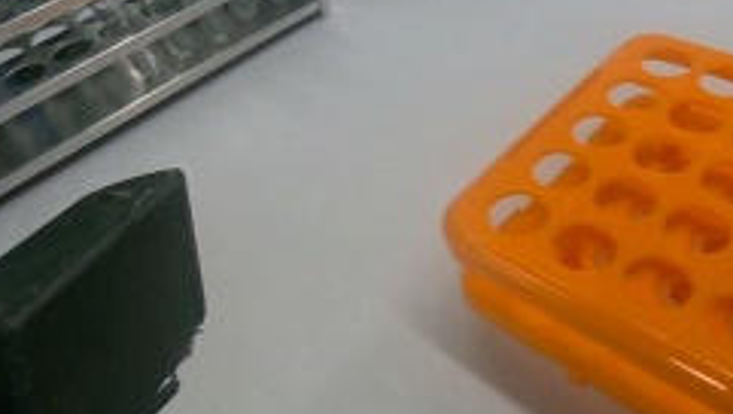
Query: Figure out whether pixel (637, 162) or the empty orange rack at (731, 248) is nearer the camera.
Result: The empty orange rack at (731, 248), I think.
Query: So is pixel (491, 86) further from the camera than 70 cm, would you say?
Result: no
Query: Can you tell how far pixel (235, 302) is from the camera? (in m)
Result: Close to 0.254 m.
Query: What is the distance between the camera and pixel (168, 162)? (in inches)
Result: About 12.8 in.
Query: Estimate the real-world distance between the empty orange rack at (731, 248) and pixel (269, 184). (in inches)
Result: Somewhere around 7.6 in.
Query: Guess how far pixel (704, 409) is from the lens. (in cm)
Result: Pixel (704, 409) sits about 15.7 cm away.
